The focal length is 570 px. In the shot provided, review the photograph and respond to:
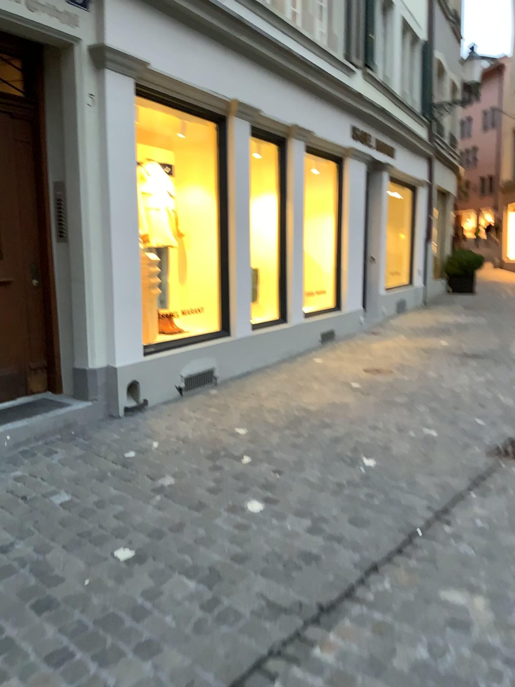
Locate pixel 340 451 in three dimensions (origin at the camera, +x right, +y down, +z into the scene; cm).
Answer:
(56, 76, 377)

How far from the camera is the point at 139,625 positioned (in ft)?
6.76

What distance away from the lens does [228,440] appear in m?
3.94

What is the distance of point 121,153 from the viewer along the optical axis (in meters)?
4.30

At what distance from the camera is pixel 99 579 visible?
2.33 m

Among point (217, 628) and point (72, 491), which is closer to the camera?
point (217, 628)

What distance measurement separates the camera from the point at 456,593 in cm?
223

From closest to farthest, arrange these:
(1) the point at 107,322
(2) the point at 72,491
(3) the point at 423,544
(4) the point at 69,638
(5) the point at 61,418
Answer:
(4) the point at 69,638
(3) the point at 423,544
(2) the point at 72,491
(5) the point at 61,418
(1) the point at 107,322

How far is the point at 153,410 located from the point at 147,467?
3.86ft

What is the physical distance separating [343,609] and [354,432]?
203cm

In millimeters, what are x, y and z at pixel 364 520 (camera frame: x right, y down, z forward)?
(541, 922, 2842)

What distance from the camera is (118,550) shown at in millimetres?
2549

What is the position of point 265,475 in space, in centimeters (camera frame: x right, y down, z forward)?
(5, 82, 338)

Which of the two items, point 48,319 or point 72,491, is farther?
point 48,319

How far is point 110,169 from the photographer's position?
4250mm

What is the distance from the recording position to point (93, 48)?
410 centimetres

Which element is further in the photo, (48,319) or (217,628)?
(48,319)

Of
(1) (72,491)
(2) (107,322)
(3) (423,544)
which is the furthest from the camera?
(2) (107,322)

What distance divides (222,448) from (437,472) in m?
1.37

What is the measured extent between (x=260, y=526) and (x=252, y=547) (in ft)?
0.65

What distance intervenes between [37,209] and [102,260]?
67 cm

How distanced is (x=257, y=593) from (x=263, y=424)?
2.04 metres

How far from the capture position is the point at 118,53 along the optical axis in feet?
13.8
